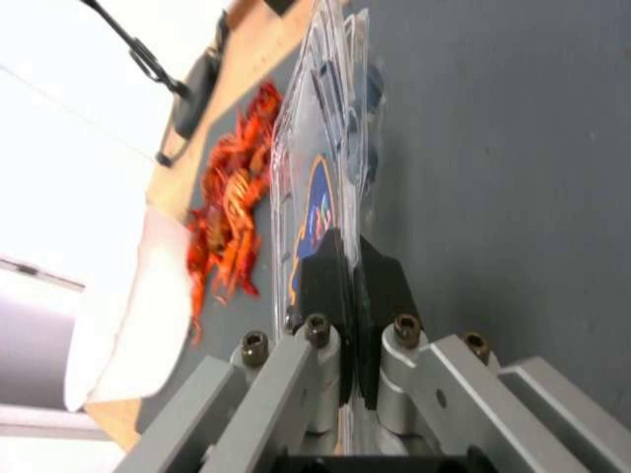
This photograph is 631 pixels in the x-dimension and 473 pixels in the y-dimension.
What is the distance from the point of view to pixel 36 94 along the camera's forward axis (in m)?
0.921

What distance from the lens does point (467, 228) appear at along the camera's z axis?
0.614ft

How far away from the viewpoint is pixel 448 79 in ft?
0.745

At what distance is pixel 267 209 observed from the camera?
0.354 meters

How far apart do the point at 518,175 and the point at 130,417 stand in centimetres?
54.2

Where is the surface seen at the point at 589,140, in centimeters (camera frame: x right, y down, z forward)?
(13.5, -3.8, 15.5)

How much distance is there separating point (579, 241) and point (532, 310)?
0.032 metres

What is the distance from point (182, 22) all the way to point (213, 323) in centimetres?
60.6

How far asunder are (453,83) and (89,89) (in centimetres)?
109.4

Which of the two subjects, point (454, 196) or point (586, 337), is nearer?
point (586, 337)

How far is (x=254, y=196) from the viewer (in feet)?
1.175

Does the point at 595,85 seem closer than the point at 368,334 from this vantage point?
No

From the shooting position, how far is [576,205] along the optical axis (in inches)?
5.99

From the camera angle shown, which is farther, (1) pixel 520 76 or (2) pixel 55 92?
(2) pixel 55 92

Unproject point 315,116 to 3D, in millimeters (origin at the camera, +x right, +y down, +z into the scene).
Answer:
(-1, -50, 171)

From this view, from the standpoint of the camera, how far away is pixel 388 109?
0.861ft

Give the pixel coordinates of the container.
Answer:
(322, 151)

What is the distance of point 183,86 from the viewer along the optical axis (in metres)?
0.678
